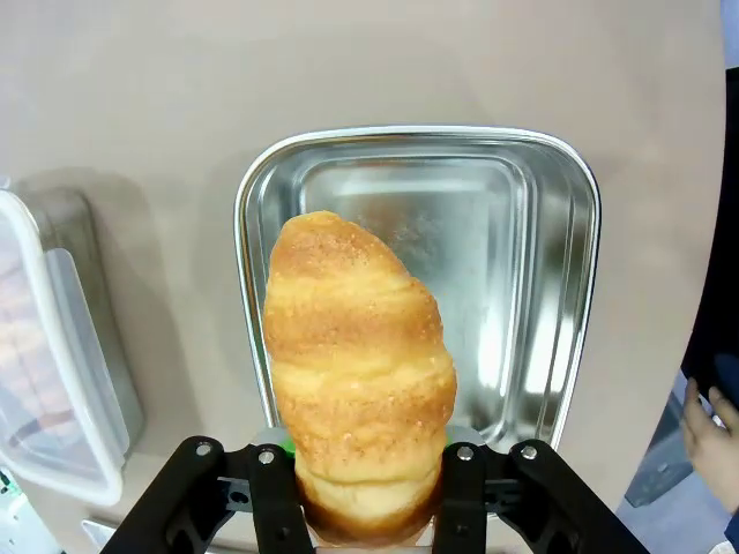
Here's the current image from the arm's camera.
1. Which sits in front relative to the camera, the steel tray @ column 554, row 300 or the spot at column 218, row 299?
Should be the steel tray @ column 554, row 300.
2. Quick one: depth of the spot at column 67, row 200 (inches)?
It's 6.9 inches away.
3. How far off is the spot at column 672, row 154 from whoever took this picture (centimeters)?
It's about 16.8 centimeters away.
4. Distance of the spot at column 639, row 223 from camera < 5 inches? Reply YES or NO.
NO
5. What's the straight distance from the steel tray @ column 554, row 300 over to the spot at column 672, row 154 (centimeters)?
My estimate is 10.8 centimeters.
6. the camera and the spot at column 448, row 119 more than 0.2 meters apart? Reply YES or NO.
NO
